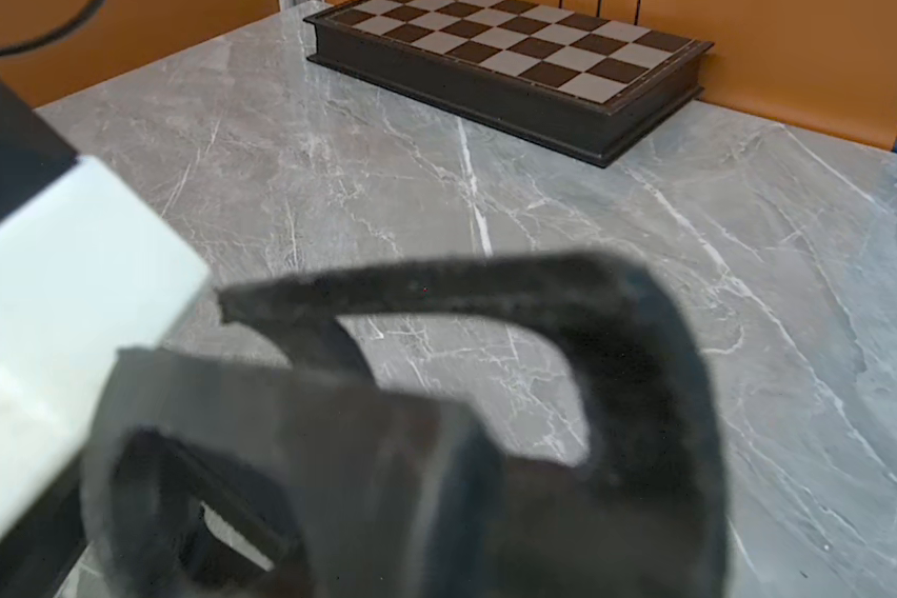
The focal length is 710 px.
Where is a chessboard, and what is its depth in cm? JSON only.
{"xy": [573, 78], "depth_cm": 52.1}
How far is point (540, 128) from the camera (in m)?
0.519
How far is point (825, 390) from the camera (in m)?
0.326
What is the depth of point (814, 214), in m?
0.433
